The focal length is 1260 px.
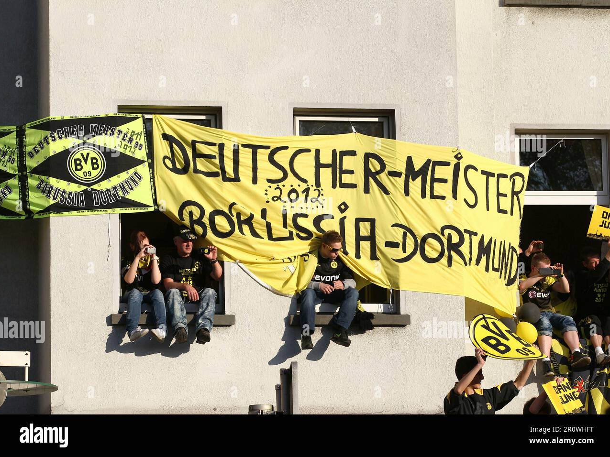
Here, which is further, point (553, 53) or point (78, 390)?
point (553, 53)

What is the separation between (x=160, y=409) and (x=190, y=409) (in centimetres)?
28

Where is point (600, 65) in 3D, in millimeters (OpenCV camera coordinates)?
(3250, -1790, 13847)

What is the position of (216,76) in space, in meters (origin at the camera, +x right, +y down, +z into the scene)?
(-0.88, -1.52, 12.58)

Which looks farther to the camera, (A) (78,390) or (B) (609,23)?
(B) (609,23)

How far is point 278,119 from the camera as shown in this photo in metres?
12.6

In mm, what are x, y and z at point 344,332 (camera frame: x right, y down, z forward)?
(374, 995, 12000)

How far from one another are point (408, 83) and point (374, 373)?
9.82 ft

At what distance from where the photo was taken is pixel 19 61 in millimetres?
13199

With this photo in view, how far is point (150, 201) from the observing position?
11.9m

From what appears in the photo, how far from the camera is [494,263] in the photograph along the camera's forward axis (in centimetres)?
1265

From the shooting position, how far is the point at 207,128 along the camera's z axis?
40.0ft

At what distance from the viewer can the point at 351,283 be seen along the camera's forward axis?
1214 cm

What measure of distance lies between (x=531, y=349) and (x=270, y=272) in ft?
8.57

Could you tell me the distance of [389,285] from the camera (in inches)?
480

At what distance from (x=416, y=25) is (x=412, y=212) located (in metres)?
2.03

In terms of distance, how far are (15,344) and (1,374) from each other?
9.61ft

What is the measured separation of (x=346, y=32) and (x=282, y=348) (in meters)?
3.31

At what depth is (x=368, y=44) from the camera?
12.9 metres

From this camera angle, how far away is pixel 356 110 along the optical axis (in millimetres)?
12874
